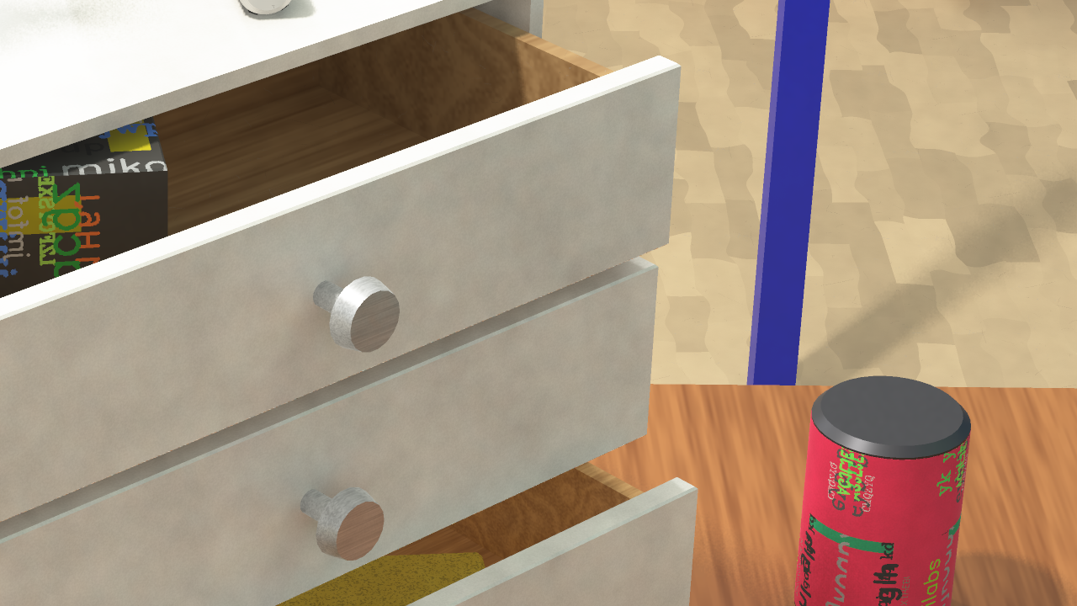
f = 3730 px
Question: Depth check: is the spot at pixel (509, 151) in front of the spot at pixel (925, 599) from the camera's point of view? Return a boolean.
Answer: true

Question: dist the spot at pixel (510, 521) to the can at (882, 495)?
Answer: 0.20 meters

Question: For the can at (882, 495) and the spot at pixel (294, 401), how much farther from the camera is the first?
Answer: 0.32 meters

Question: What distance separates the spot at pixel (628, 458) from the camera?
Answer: 1.90 meters

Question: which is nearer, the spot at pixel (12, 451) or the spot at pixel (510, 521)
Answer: the spot at pixel (12, 451)

